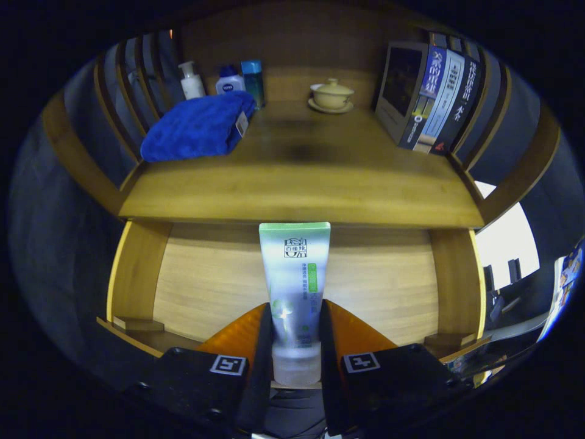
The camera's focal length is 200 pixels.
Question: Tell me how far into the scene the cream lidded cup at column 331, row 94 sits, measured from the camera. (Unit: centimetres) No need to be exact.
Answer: around 29 cm

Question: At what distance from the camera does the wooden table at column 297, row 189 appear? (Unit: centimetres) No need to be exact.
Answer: around 22 cm

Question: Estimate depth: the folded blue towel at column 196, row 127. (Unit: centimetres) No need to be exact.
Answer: around 23 cm

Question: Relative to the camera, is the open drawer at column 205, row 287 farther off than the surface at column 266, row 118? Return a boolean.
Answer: false

